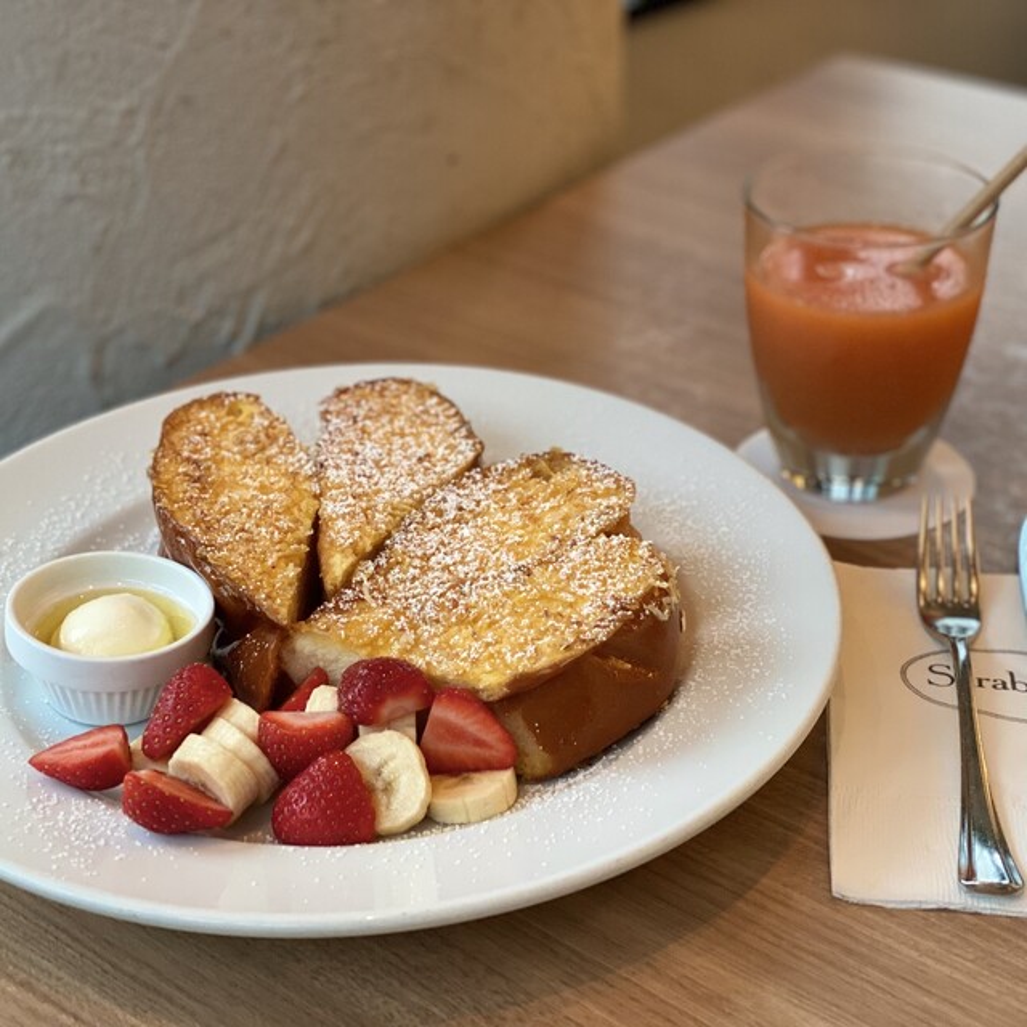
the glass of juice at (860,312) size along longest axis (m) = 0.140
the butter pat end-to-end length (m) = 0.038
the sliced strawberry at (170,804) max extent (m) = 0.033
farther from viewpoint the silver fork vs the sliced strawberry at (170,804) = silver fork
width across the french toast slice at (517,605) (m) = 0.107
